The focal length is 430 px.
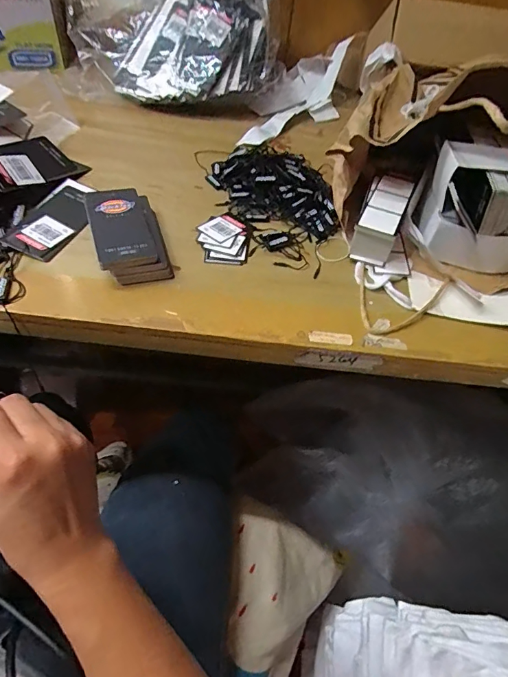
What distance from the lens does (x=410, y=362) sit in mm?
373

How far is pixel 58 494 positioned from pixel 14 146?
0.38m

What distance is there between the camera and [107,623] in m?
0.24

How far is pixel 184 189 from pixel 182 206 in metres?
0.03

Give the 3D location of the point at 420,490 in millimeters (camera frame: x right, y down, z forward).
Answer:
(298, 272, 763)

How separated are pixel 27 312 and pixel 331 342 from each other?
257 millimetres

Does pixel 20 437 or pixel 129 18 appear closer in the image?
pixel 20 437

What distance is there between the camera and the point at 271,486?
912 mm

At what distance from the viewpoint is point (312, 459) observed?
2.680 feet

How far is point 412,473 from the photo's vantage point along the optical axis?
0.79m

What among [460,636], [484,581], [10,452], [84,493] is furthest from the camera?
[484,581]

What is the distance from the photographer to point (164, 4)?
587mm

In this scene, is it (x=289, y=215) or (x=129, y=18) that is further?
(x=129, y=18)

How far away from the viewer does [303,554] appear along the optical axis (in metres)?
0.56

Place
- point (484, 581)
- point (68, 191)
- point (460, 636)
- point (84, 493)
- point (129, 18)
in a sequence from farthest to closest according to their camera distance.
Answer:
point (484, 581)
point (129, 18)
point (68, 191)
point (460, 636)
point (84, 493)

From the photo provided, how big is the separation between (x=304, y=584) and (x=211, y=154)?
55.8cm

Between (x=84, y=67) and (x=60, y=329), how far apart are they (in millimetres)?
456

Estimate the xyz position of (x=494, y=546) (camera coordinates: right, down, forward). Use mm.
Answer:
(411, 356, 729)

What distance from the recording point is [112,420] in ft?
4.19

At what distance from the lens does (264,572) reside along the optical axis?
0.50m

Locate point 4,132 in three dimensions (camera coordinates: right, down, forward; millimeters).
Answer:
(-258, -213, 441)

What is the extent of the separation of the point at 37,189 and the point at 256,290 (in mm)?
251

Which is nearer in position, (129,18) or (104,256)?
(104,256)
